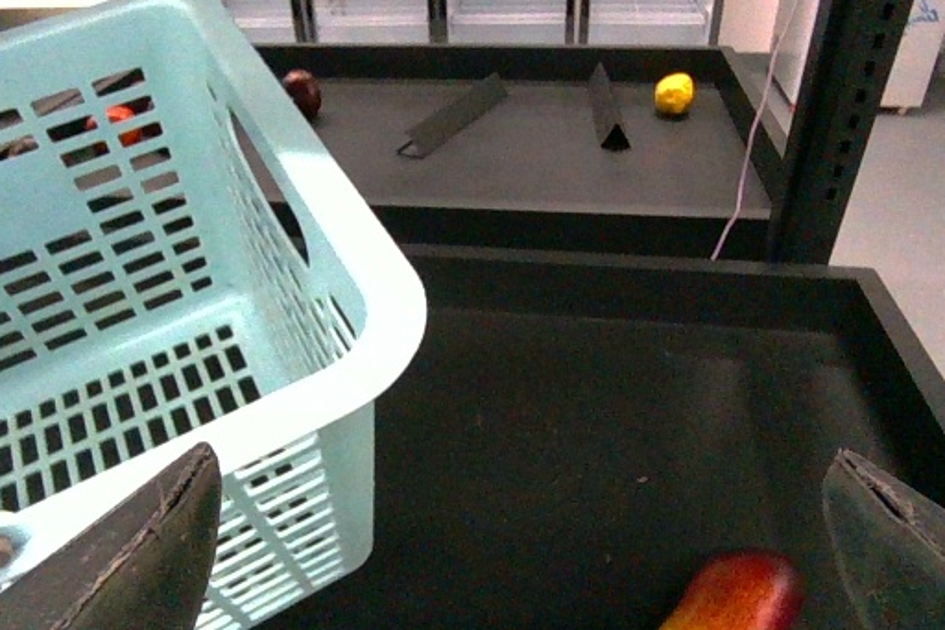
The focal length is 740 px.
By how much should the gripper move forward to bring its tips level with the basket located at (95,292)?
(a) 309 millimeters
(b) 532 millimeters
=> (a)
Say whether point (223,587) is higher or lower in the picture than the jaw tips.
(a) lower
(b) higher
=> (a)
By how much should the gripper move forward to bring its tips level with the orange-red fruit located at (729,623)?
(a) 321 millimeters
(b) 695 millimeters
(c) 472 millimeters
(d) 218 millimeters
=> (d)
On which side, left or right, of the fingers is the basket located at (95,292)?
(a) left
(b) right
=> (a)
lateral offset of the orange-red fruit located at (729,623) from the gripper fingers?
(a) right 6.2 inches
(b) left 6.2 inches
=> (a)
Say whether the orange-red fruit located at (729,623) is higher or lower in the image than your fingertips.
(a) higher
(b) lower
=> (b)
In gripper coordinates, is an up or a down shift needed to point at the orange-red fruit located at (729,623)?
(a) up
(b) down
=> (b)
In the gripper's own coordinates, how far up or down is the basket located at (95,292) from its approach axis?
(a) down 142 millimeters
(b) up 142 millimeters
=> (a)
